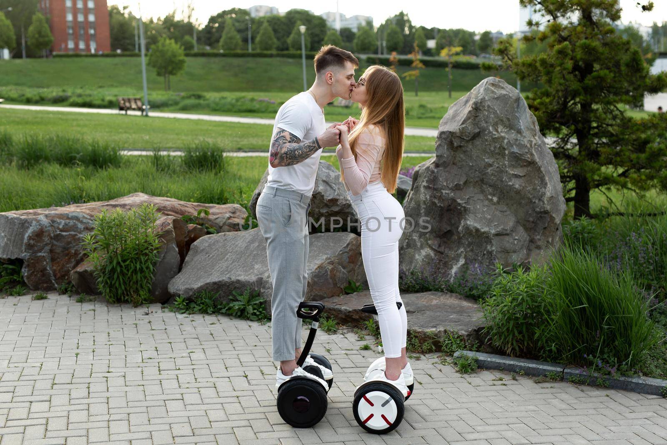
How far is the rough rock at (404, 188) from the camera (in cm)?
832.8
